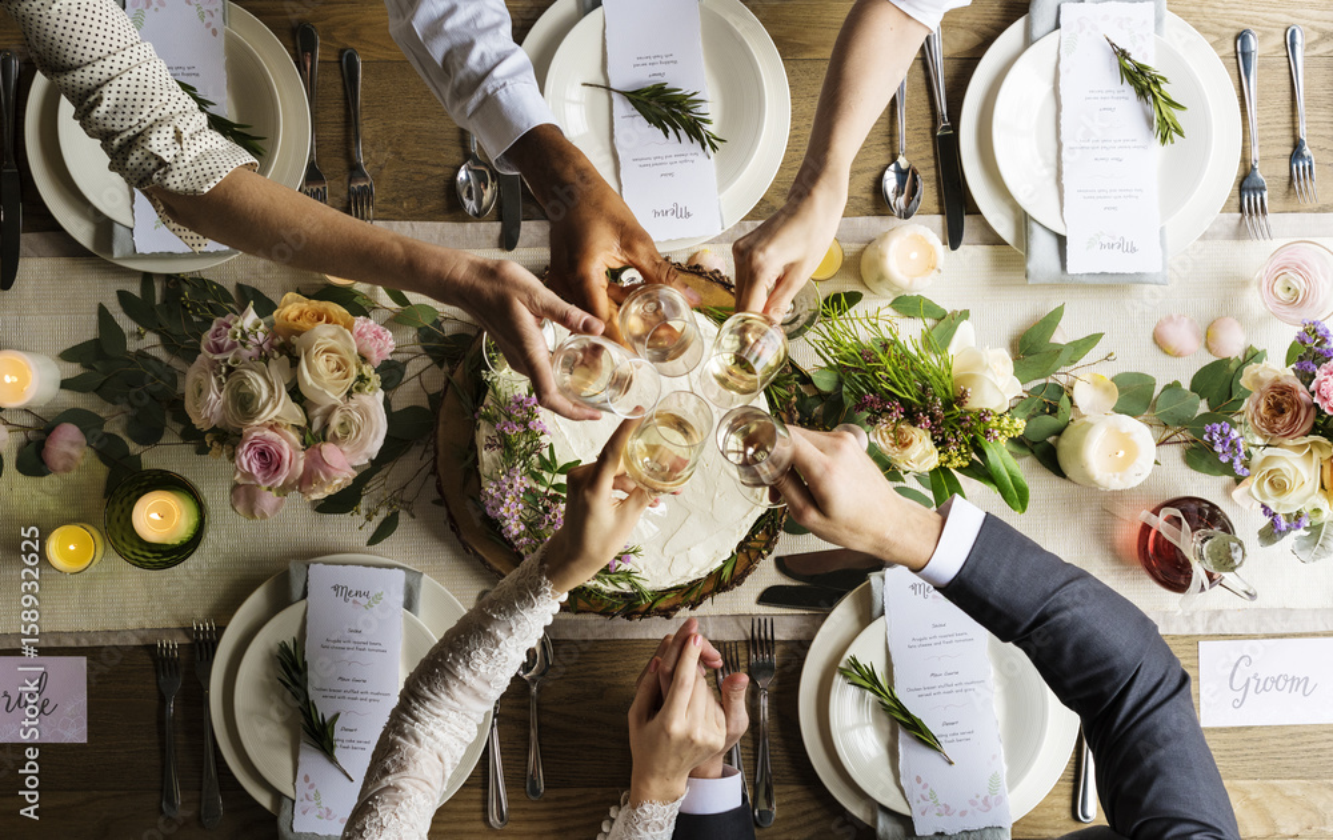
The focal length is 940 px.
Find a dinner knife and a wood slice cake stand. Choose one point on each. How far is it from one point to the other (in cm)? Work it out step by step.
Dinner knife: pixel (947, 144), depth ≈ 92.5 cm
Wood slice cake stand: pixel (493, 544), depth ≈ 88.0 cm
Gap in the image plane ≈ 58.6 cm
Depth gap = 92.5 - 88.0 = 4.5 cm
Distance = sqrt(gap in the image plane^2 + depth gap^2) = sqrt(58.6^2 + 4.5^2) = 58.8 cm
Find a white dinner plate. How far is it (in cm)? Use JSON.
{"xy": [821, 723], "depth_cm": 91.0}
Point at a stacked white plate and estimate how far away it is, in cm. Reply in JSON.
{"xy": [873, 734], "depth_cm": 90.0}
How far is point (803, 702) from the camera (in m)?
0.91
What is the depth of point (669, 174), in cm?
90.8
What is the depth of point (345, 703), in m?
0.89
